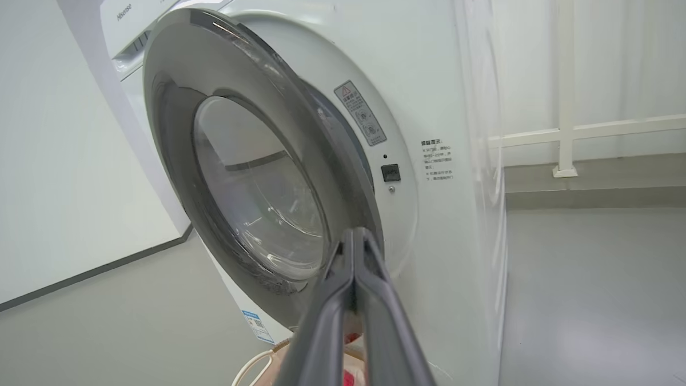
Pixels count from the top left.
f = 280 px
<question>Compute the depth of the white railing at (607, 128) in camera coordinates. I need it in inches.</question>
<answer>Approximately 34.9 in.</answer>
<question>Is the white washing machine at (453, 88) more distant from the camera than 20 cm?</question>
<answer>Yes.</answer>
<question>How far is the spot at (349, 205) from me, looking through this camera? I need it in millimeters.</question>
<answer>Approximately 243 mm.</answer>
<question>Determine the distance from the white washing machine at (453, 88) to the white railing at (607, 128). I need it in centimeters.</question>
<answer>Approximately 98.9 cm.</answer>
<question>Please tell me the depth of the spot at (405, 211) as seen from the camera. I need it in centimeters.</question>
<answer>Approximately 37.0 cm.</answer>
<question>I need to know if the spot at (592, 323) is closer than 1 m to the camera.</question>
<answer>Yes.</answer>
